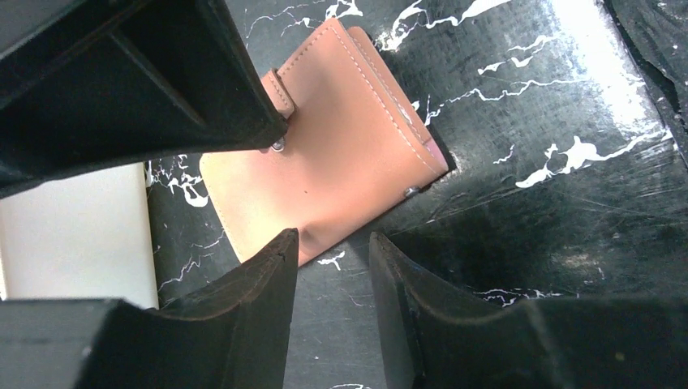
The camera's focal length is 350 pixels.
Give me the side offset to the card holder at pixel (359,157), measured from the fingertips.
Roughly 0.011 m to the right for the card holder at pixel (359,157).
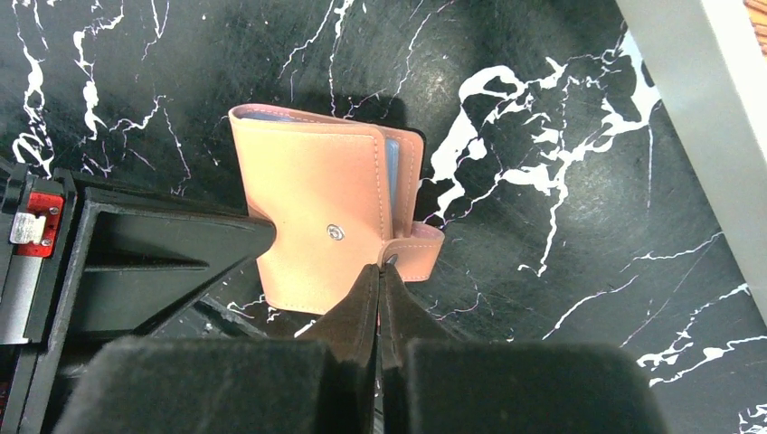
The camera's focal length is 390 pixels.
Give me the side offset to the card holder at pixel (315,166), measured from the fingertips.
Roughly 0.025 m to the left for the card holder at pixel (315,166).
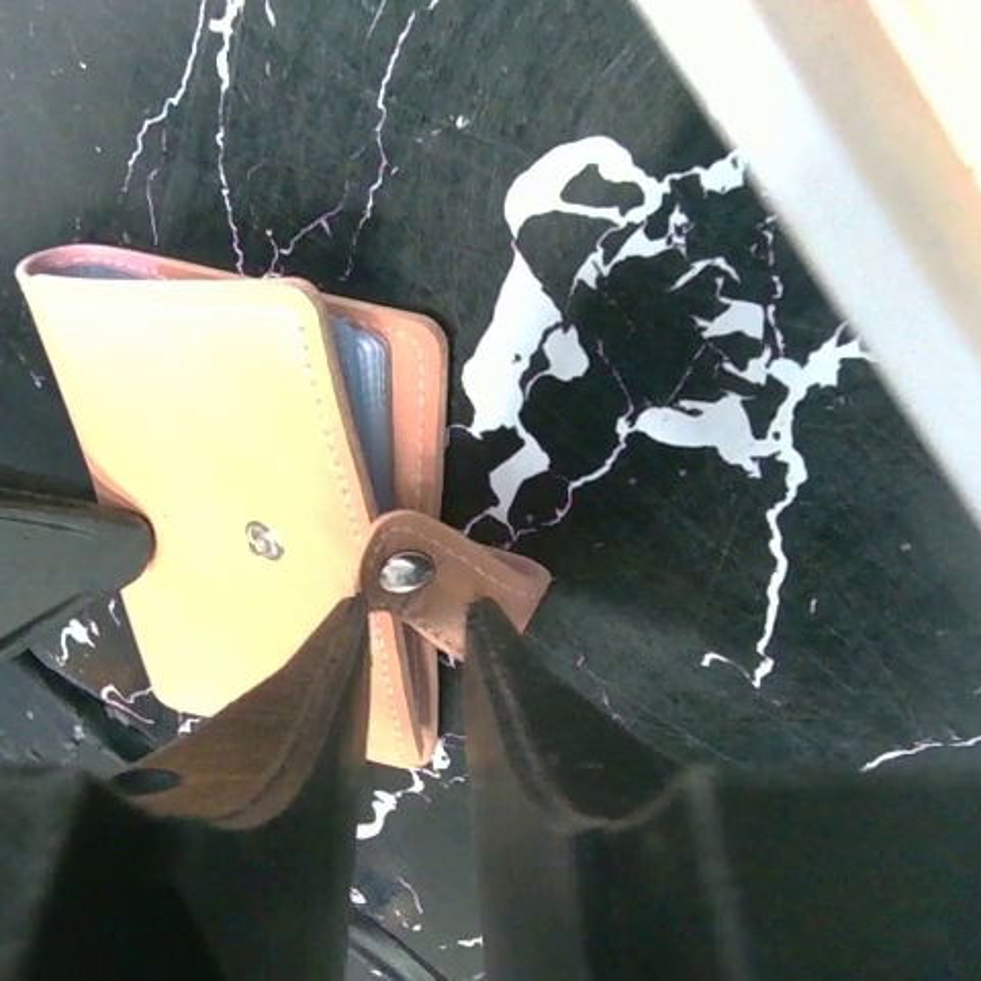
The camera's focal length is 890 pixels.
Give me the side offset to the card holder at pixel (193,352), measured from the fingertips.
Roughly 0.035 m to the left for the card holder at pixel (193,352).
